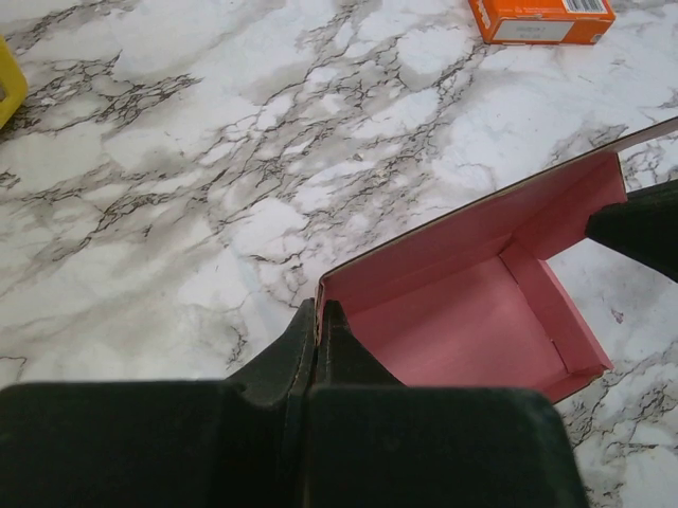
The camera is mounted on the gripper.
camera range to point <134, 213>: 23 cm
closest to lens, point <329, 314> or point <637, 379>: Point <329, 314>
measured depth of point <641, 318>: 24 cm
